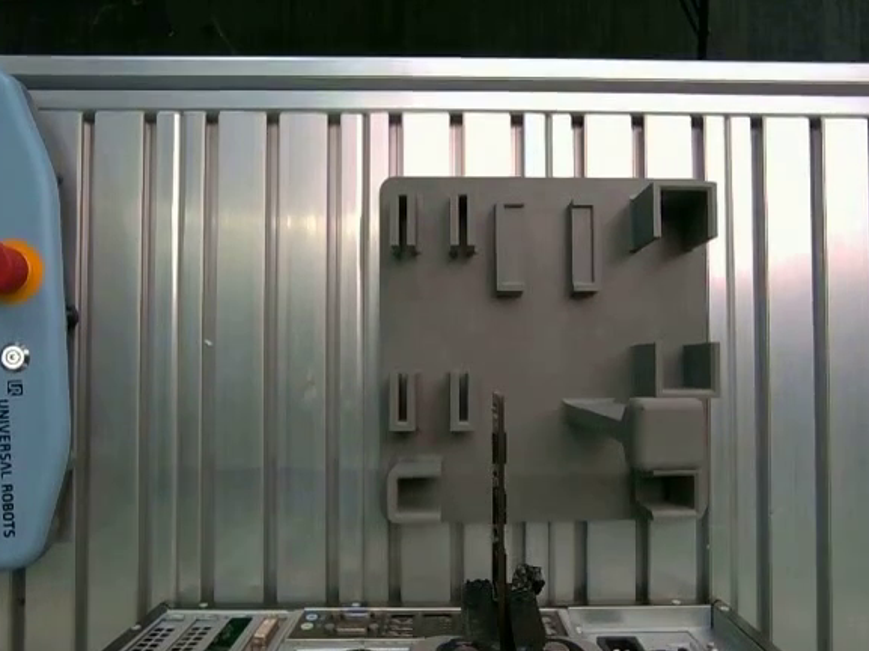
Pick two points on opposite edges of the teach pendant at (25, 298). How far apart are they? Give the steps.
Physical size ≈ 27.9 cm
Edge pixels: (25, 89), (25, 565)
Size in the image = 565 - 89 = 476 px
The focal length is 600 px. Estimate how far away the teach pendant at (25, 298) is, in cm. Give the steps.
Distance from the camera = focal length × physical size / size in the image = 600 × 27.9 / 476 = 35.2 cm
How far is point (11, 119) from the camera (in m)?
0.34
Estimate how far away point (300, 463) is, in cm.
37.7
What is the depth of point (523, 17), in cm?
120.1
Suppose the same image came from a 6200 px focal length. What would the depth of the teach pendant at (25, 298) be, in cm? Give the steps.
Distance from the camera = focal length × physical size / size in the image = 6200 × 27.9 / 476 = 363.4 cm
